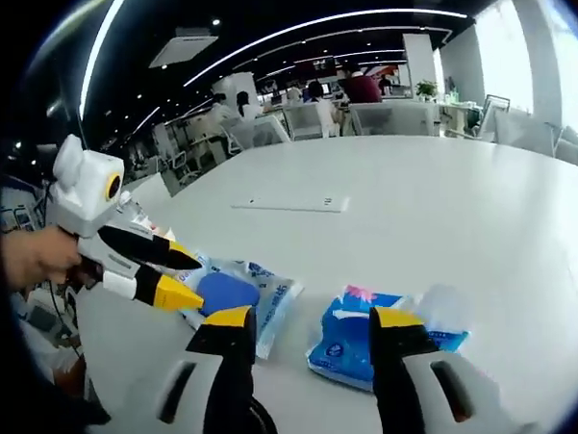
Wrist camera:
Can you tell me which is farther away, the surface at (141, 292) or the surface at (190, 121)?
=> The surface at (190, 121).
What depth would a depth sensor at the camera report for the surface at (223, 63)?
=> 3.88m.
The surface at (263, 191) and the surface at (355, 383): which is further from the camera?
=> The surface at (263, 191).
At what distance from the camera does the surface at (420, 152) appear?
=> 0.56m.
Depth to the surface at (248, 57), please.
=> 3.94m.
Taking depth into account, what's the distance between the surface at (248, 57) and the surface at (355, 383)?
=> 5.80m.
